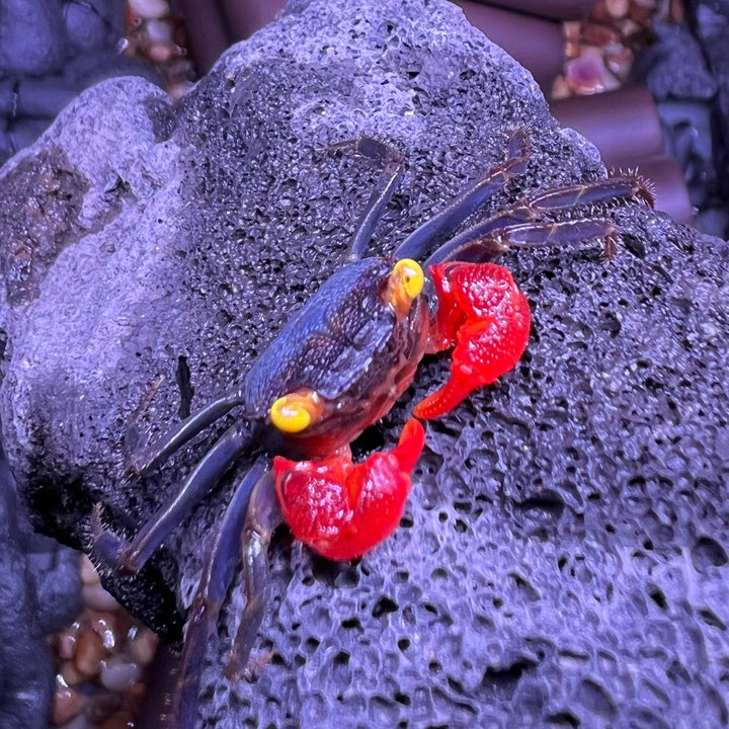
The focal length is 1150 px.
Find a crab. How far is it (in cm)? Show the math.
Pixel: (355, 389)
Edge pixels: (177, 713), (619, 174)
Size in the image = √((619 − 177)² + (713 − 174)²) = 697 px
Physical size ≈ 5.5 cm
Distance = focal length × physical size / size in the image = 1150 × 5.5 / 697 = 9.1 cm
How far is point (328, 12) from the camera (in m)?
0.110
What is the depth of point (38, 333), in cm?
10.6
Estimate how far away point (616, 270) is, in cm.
9.5
